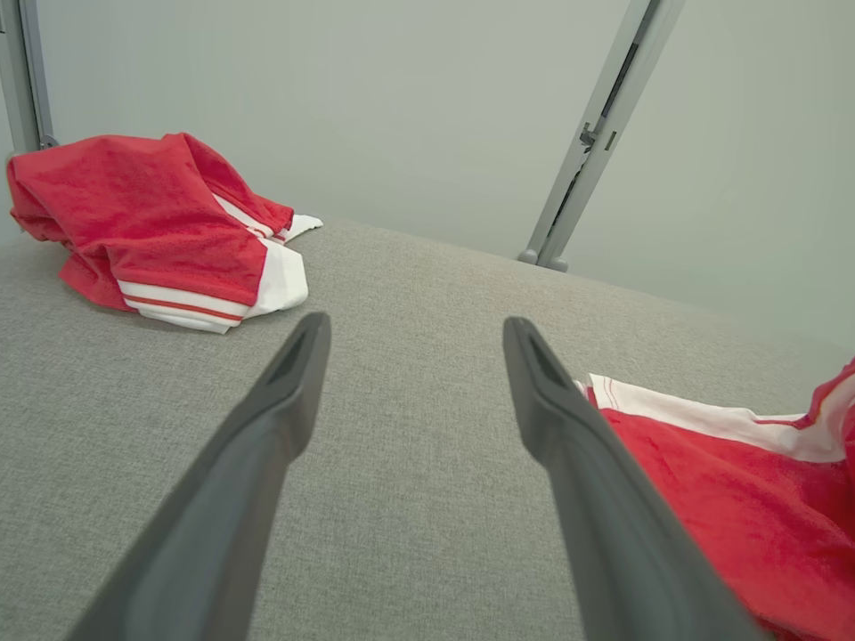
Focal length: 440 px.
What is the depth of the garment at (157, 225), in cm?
29.2
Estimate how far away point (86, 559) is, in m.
0.182
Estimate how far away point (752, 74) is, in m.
0.709
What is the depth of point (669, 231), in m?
0.869
